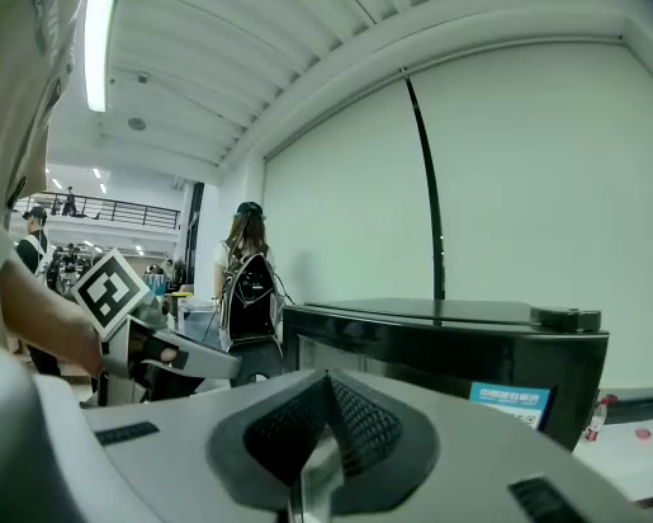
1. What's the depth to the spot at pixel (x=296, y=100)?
Depth: 1486 mm.
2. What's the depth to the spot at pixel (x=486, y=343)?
Depth: 112 mm.
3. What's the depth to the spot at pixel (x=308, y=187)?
Depth: 1564 mm.
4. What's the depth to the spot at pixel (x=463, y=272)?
Depth: 790 mm.
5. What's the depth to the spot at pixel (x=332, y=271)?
Depth: 1298 mm.
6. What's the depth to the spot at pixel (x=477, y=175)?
Depth: 758 mm.
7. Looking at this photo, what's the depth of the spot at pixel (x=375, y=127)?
Around 1163 mm.
